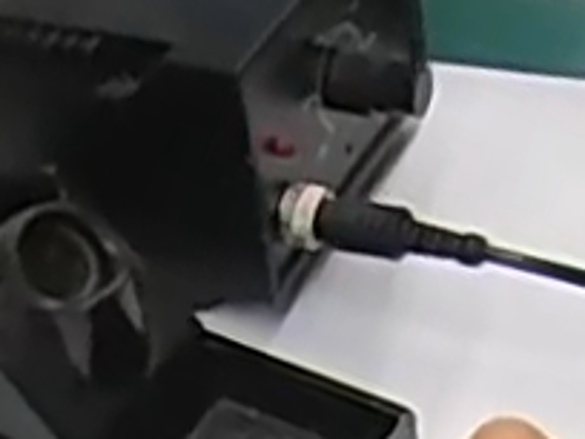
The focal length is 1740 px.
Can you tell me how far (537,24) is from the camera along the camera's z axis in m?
0.581

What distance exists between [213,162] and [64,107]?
4.5 centimetres

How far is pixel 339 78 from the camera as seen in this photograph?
502 millimetres

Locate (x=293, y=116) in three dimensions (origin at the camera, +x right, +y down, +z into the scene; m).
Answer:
(0.000, -0.030, 0.501)

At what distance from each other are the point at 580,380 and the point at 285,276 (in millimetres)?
87

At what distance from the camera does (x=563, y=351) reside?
48.6 centimetres

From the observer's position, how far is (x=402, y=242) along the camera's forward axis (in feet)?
1.586

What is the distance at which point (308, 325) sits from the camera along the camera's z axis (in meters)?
0.494

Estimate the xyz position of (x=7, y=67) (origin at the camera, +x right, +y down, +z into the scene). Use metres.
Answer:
(-0.079, -0.042, 0.485)

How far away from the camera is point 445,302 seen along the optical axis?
497 mm

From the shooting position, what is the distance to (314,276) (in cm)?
49.9

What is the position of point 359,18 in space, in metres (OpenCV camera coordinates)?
(0.020, -0.059, 0.508)

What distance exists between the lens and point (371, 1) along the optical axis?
20.15 inches

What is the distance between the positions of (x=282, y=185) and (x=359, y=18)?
2.17 inches

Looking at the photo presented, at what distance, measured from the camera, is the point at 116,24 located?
1.541ft
